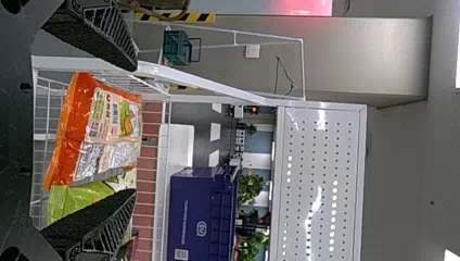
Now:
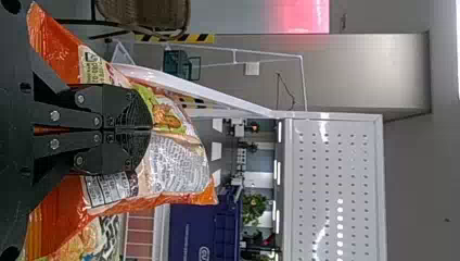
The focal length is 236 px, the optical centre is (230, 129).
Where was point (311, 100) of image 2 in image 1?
[311, 84]
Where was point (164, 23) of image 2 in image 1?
[164, 1]
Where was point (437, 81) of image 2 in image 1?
[436, 68]
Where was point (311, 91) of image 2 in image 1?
[311, 76]
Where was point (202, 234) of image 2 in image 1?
[200, 210]
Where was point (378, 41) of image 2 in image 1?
[380, 26]
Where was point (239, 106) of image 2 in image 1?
[235, 95]
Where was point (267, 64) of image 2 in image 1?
[267, 47]
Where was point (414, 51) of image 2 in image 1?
[416, 37]
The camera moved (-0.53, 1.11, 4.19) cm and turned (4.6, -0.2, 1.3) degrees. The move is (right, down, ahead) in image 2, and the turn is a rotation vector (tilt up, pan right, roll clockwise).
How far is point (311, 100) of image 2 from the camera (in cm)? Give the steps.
Same point in image 1: (311, 84)
Lens distortion: small
Corrected for the turn = (311, 84) rotated by (-4.6, 0.2, -1.3) degrees = (310, 102)
Parallax in y = 102 - 100 = 2 px, too small to triangulate
Depth by eye ~ 211.0 cm
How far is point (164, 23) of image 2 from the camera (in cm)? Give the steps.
Same point in image 1: (164, 1)
Lens distortion: small
Corrected for the turn = (164, 1) rotated by (-4.6, 0.2, -1.3) degrees = (165, 26)
Parallax in y = 26 - 23 = 3 px, too small to triangulate
Depth by eye ~ 152.6 cm
